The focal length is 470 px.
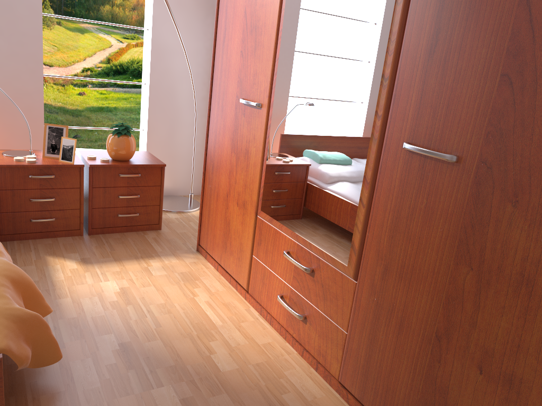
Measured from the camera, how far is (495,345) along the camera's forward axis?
1123 millimetres

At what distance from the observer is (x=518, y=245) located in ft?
3.48

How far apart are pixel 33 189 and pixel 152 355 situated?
1311 mm

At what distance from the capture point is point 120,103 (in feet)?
16.6

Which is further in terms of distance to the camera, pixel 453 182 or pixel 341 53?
pixel 341 53

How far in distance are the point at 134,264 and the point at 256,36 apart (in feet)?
4.25

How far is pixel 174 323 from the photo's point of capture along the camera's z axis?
196 cm

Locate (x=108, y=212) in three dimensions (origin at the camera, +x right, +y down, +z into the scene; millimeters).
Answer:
(-955, 58, 2763)

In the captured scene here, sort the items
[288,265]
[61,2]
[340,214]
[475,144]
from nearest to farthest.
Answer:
1. [475,144]
2. [340,214]
3. [288,265]
4. [61,2]

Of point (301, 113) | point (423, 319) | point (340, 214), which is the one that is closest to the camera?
point (423, 319)

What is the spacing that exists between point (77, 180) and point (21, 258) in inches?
20.1

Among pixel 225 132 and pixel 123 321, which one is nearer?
pixel 123 321

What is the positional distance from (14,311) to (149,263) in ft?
3.69

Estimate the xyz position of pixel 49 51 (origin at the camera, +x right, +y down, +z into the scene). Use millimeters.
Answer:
(-2227, -1530, 4719)

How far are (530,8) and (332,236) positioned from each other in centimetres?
88

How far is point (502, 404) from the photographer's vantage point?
1.11 meters

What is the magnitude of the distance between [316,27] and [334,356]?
1169mm

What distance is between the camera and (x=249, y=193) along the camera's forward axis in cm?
215

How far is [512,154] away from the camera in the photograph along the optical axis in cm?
107

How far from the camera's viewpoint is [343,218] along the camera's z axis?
1.57 meters

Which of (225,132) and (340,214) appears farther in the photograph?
(225,132)

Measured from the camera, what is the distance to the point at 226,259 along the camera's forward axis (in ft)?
7.81

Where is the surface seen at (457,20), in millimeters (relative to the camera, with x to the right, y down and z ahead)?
(466, -455, 1171)
